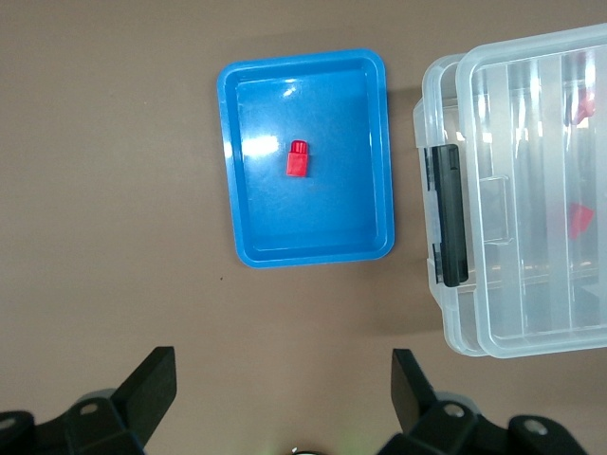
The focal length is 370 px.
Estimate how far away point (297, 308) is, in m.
0.657
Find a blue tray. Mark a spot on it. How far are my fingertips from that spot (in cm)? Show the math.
Where the fingertips would meet: at (283, 370), depth ≈ 16.4 cm
Blue tray: at (329, 215), depth ≈ 62.9 cm
Forward = object depth - fingertip depth = 62.9 - 16.4 = 46.5 cm
Right of the fingertips ≈ 5.0 cm
Down from the fingertips ≈ -8.9 cm
Total distance = √(forward² + right² + down²) = √(46.5² + 5.0² + (-8.9)²) = 47.6 cm
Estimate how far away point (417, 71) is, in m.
0.586
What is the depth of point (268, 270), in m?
0.648
